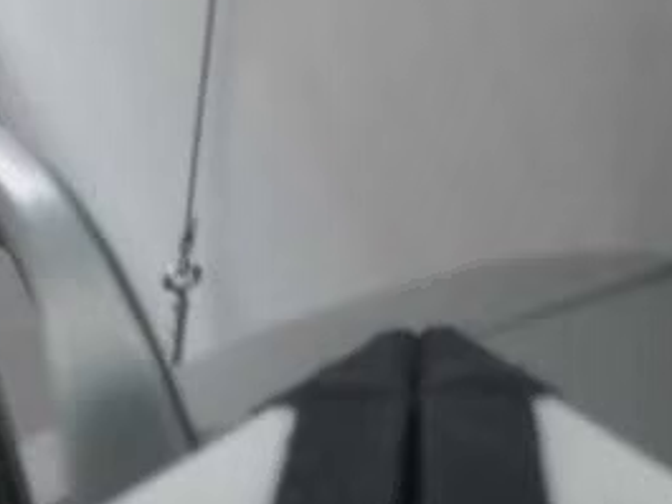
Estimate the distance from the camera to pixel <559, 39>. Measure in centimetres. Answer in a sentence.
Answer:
Measured from the camera, pixel <559, 39> is 38.4 centimetres away.
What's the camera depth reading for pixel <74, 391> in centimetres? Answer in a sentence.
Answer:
Relative to the camera, pixel <74, 391> sits at a depth of 16.9 centimetres.
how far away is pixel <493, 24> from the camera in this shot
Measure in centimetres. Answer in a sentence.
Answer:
The camera's distance to pixel <493, 24> comes out to 40.2 centimetres.
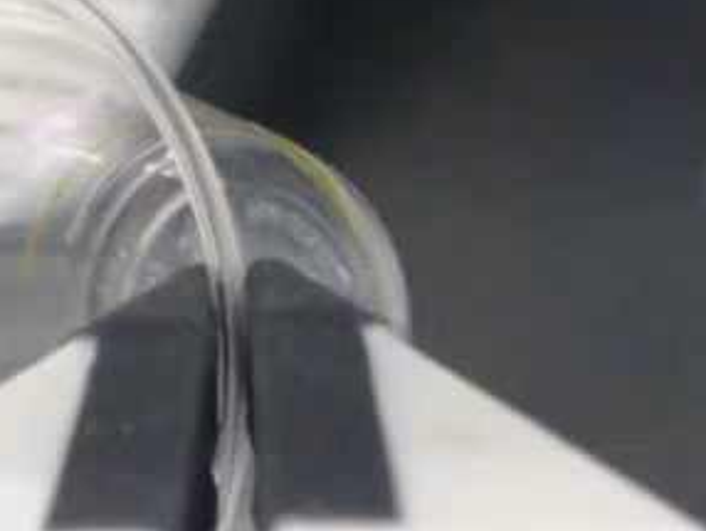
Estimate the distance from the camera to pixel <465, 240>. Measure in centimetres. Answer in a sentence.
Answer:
Measured from the camera, pixel <465, 240> is 26.5 centimetres away.
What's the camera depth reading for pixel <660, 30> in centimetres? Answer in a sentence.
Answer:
Relative to the camera, pixel <660, 30> sits at a depth of 24.6 centimetres.
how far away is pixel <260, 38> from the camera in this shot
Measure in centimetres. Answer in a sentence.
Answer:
The camera's distance to pixel <260, 38> comes out to 27.4 centimetres.
